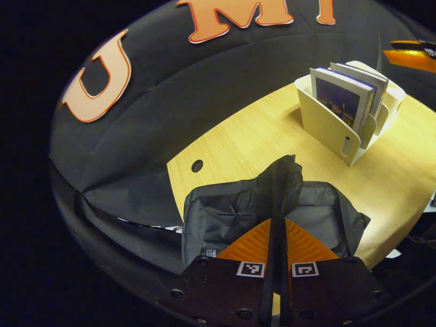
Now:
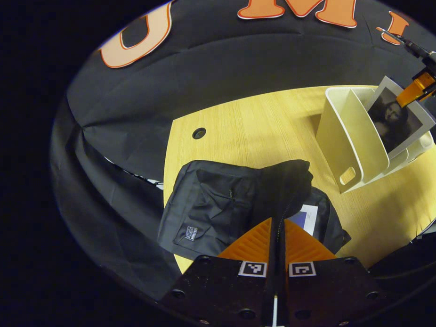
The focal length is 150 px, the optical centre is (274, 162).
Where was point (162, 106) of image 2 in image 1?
[151, 151]
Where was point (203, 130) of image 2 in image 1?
[199, 162]
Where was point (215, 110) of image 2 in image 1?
[203, 139]
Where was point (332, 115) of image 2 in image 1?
[309, 102]
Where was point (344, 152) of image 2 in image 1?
[335, 128]
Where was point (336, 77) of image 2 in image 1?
[296, 73]
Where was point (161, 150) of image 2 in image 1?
[167, 195]
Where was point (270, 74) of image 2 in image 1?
[237, 90]
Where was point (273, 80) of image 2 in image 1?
[243, 94]
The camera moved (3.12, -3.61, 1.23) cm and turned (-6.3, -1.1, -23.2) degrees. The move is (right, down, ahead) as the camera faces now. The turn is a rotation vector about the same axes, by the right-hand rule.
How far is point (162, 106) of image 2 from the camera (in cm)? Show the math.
Match in image 1: (151, 151)
Lens distortion: too large to triangulate
Depth by eye: about 44.4 cm
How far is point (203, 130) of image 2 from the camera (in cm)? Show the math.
Match in image 1: (199, 162)
Lens distortion: too large to triangulate
Depth by eye: about 52.2 cm
